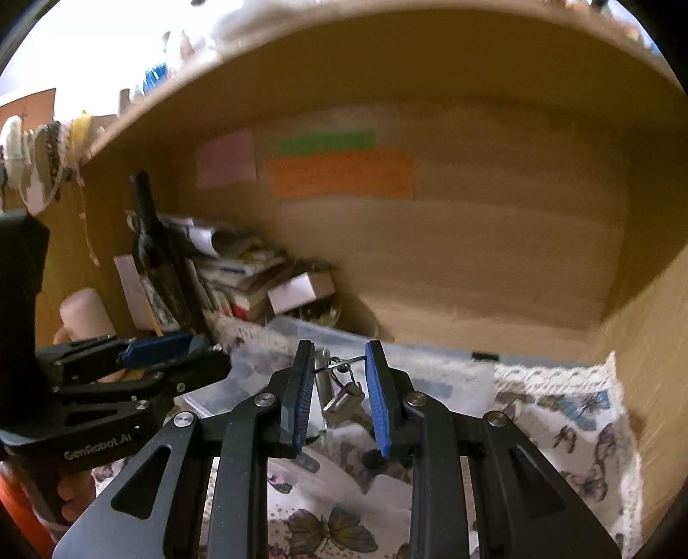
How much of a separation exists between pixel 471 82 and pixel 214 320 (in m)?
0.433

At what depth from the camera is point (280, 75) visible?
0.508ft

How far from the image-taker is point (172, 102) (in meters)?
0.150

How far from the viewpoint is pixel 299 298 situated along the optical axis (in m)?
0.347

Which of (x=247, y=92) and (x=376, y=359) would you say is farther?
(x=247, y=92)

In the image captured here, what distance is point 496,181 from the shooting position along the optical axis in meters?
0.255

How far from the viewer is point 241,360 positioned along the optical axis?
343 millimetres

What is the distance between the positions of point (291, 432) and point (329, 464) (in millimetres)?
172

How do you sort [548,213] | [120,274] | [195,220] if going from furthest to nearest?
1. [120,274]
2. [195,220]
3. [548,213]

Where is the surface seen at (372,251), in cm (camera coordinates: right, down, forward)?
(4.8, -4.7, 36.2)

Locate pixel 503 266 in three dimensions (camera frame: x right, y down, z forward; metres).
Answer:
(0.213, -0.025, 0.295)

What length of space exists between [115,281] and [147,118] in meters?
0.317

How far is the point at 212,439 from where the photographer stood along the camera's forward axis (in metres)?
0.064

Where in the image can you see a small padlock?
[344, 398]

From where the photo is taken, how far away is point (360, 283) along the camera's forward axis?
39.1 centimetres

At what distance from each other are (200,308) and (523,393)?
1.482 feet

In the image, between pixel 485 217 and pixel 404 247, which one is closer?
pixel 485 217

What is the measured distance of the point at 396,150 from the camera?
28.8 centimetres
